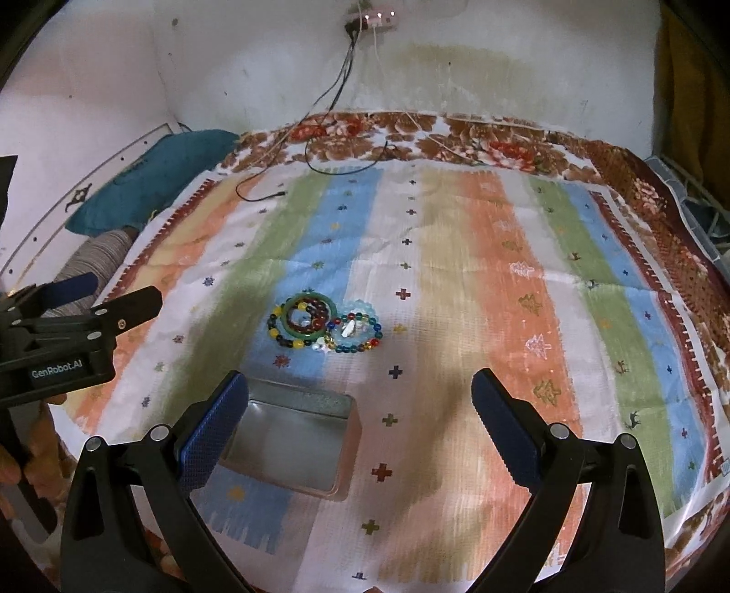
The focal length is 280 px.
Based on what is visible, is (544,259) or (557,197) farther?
(557,197)

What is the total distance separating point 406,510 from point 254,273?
1.330ft

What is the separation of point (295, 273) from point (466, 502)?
15.34 inches

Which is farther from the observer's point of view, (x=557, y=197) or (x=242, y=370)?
(x=557, y=197)

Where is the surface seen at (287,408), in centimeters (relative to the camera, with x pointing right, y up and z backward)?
(-8.4, -12.1, -28.3)

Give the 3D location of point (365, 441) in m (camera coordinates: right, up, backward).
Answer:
(0.001, -0.147, -0.261)

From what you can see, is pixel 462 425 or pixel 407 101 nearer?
pixel 462 425

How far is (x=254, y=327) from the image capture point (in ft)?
1.228

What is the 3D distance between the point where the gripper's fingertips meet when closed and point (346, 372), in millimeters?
198

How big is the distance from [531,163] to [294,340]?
0.781 meters

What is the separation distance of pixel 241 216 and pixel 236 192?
0.149 meters

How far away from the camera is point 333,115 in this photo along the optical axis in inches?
34.05

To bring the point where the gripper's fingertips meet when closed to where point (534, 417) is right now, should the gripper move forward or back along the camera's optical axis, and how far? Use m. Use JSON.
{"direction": "back", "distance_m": 0.055}

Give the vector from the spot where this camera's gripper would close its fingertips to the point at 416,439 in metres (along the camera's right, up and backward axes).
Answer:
(0.051, -0.106, -0.125)

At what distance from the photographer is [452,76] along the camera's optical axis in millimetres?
678

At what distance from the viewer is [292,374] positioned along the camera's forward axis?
0.323m

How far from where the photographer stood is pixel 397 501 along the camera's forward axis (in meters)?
0.210

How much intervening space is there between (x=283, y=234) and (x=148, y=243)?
1.409 ft

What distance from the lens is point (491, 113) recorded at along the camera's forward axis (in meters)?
0.742

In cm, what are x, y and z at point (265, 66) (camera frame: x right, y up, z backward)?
(-36.9, 86.4, -73.2)

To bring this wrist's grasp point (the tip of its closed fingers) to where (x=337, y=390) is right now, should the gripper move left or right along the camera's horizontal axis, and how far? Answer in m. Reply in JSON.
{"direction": "left", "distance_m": 0.032}

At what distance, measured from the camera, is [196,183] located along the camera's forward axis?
755 mm

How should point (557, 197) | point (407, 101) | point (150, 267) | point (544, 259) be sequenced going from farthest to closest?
point (407, 101) > point (557, 197) > point (150, 267) > point (544, 259)

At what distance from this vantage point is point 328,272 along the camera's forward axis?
434 mm

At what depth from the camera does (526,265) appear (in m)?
0.402

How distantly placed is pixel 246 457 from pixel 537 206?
0.700m

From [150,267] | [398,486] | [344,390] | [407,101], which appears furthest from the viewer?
[407,101]
